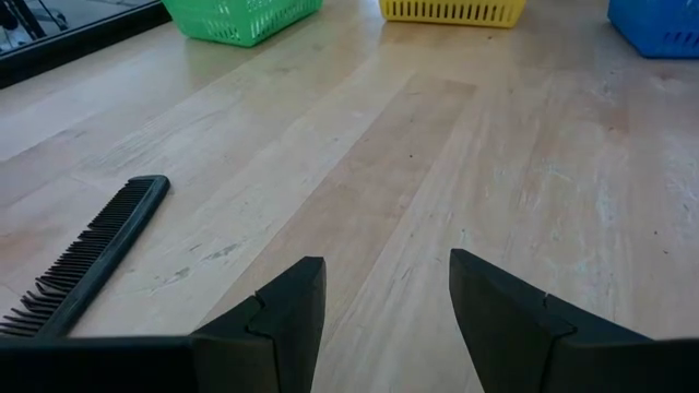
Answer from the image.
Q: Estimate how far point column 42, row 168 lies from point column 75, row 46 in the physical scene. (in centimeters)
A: ~19.1 centimeters
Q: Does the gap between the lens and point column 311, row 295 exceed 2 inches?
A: yes
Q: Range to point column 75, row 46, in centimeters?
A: ~33.0 centimeters
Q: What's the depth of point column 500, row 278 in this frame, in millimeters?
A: ~84 millimeters
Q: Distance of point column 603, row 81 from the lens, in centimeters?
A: ~25.1 centimeters
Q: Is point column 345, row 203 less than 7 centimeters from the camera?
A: no
